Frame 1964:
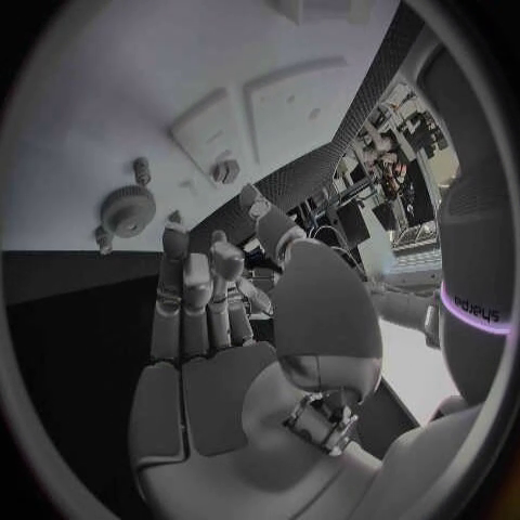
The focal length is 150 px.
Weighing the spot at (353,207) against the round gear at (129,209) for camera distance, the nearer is the round gear at (129,209).
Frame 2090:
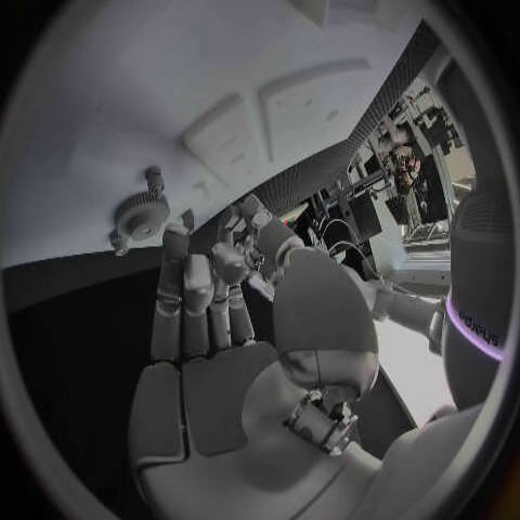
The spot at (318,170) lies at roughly 0.32 m from the camera.
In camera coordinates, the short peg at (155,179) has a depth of 0.09 m.
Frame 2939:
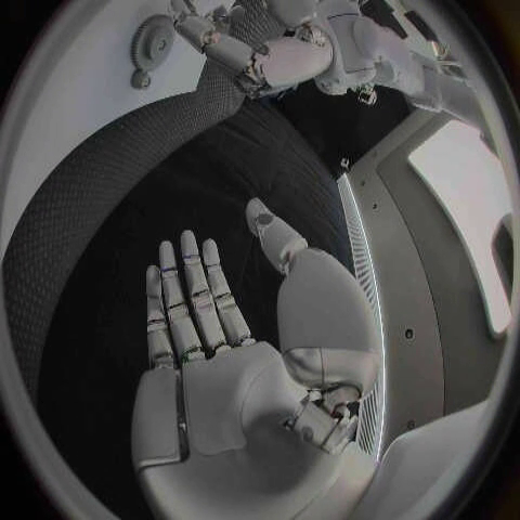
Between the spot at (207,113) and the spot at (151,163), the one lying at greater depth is the spot at (207,113).
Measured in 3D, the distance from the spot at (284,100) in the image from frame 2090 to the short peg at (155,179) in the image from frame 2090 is 0.11 m.
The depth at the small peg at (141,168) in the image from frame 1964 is 0.09 m.
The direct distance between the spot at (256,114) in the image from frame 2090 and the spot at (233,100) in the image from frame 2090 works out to 0.03 m.
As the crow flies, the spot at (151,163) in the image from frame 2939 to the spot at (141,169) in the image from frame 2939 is 0.03 m.
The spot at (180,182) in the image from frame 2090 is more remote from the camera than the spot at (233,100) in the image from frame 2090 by 0.05 m.
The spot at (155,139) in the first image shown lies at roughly 0.08 m from the camera.
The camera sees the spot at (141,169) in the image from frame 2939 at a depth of 0.21 m.
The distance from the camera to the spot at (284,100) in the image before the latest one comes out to 0.09 m.
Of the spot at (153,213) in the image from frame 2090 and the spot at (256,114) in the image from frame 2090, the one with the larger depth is the spot at (153,213) in the image from frame 2090.
